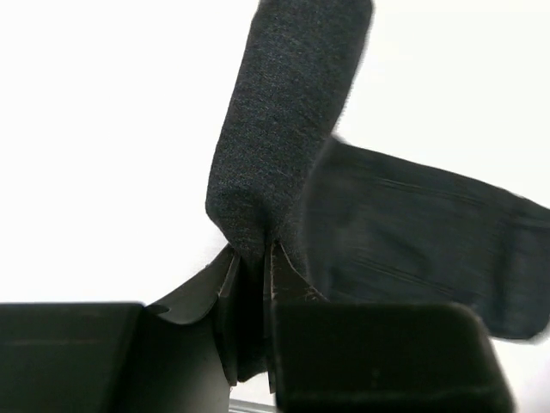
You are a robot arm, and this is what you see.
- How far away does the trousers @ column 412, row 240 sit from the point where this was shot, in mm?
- Maybe 376 mm.
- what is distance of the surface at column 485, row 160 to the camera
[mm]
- It's roughly 403 mm from the lens.
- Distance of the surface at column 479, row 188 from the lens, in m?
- Estimated at 0.375 m.
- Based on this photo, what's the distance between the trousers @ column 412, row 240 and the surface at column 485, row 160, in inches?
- Just about 5.5 in.
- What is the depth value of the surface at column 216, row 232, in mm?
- Approximately 423 mm.
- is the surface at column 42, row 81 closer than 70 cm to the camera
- Yes
